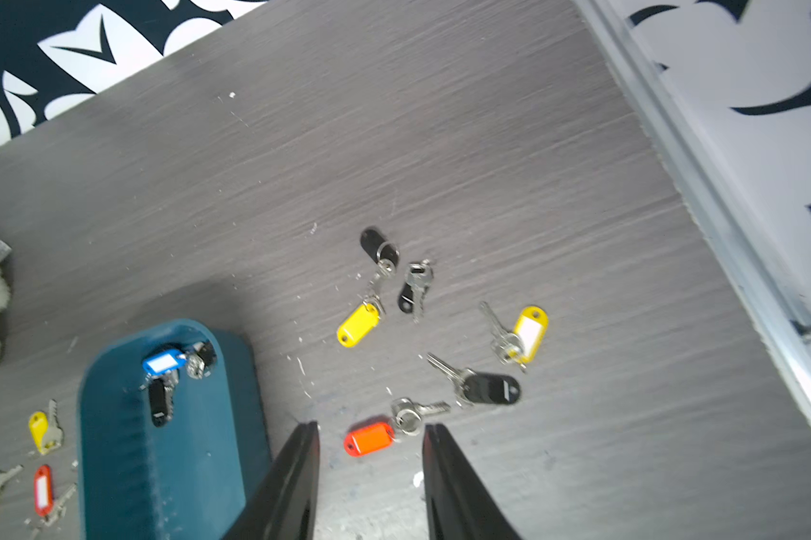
How far ahead along the tool axis is the yellow tag at column 362, row 319 from the TCP (centimeters)? Just the number. -> 19.8
Does the end effector need a leftward or rightward shift to align with the yellow tag at column 362, row 319? -> left
How far is it, along the gripper's heading, from the fingertips to the teal storage box at column 167, row 481 (centimeters)? Just the number. -> 13.7
In the wrist camera's image, what's the vertical gap between the teal storage box at column 167, row 481 and the gripper's pointing direction (centimeters)? Just the number. Use signs: + is up. -> -26.0
hmm, the teal storage box at column 167, row 481... left of my hand or right? -> left
